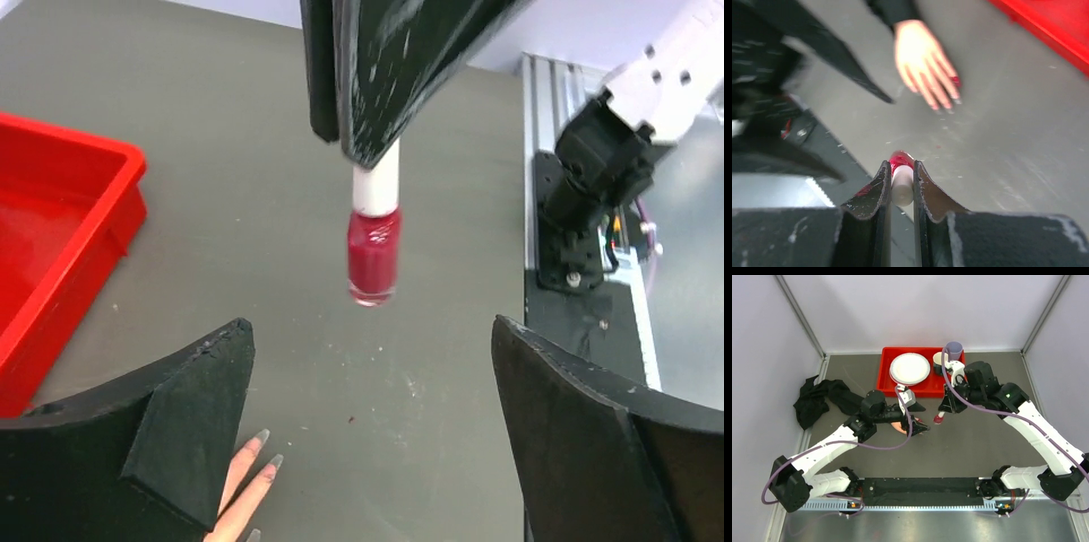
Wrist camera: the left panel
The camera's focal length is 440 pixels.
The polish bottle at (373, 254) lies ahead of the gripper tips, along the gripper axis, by 2.6 cm.
